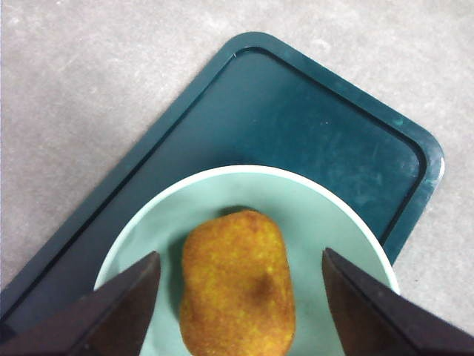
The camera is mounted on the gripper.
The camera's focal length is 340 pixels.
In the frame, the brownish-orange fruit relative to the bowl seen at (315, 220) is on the left.
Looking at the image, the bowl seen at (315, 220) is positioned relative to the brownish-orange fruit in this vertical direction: up.
